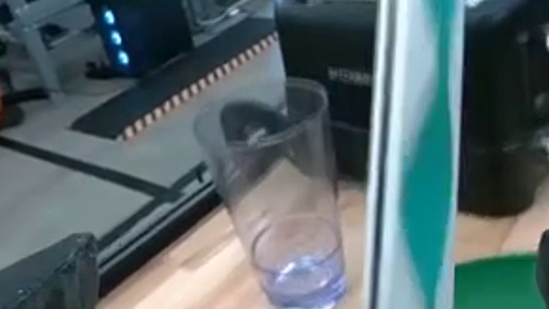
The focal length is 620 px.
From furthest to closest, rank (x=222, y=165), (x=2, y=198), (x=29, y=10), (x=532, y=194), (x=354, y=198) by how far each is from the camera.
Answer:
(x=29, y=10)
(x=2, y=198)
(x=354, y=198)
(x=532, y=194)
(x=222, y=165)

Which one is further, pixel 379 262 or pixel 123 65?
pixel 123 65

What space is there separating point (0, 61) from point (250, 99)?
358.8 centimetres

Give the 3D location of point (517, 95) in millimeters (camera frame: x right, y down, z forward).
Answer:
(173, -42, 440)

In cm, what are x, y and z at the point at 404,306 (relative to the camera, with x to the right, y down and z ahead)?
(1.6, 1.8, 7.5)

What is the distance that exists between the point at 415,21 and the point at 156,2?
3.473 meters

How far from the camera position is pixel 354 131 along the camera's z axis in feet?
1.724

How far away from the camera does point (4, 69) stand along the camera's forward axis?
3.578 m

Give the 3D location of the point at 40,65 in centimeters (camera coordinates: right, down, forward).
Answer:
(-125.9, -47.9, 326.5)

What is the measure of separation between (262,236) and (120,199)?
2000mm

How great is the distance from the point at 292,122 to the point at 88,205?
204.5 cm

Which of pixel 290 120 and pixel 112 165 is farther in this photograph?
pixel 112 165

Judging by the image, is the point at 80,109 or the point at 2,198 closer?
the point at 2,198

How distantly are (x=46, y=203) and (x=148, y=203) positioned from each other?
466 millimetres

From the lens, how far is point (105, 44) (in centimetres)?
340.2

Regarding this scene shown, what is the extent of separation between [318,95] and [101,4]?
309.4 cm

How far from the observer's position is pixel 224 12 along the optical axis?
13.410ft

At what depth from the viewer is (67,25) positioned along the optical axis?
12.412 ft

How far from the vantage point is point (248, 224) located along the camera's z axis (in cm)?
39.4

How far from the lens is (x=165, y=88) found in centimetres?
316.6

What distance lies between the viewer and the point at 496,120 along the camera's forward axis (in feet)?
1.450

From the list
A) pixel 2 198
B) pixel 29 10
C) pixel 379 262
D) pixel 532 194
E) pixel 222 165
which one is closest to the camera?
pixel 379 262

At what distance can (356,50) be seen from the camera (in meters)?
0.484
